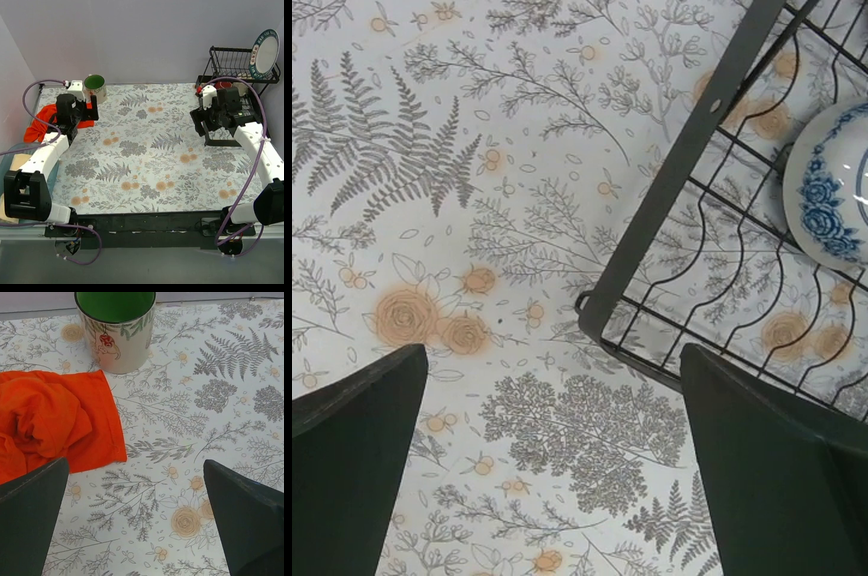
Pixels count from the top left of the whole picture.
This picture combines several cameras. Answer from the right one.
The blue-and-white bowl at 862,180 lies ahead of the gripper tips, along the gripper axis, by 152mm.
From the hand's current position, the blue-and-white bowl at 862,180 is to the right.
